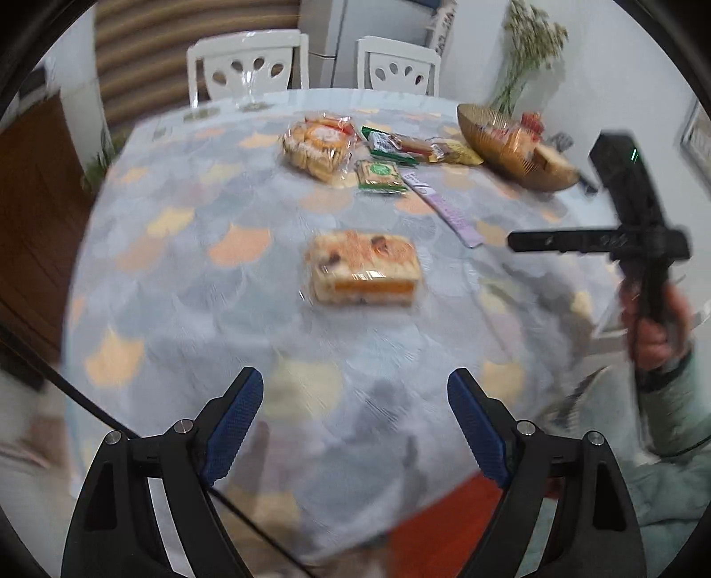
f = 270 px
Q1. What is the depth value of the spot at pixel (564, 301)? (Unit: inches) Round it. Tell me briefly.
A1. 10 in, roughly.

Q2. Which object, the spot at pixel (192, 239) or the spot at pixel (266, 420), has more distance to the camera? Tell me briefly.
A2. Farther: the spot at pixel (192, 239)

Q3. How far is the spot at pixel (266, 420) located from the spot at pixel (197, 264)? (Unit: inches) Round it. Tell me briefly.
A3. approx 6 in

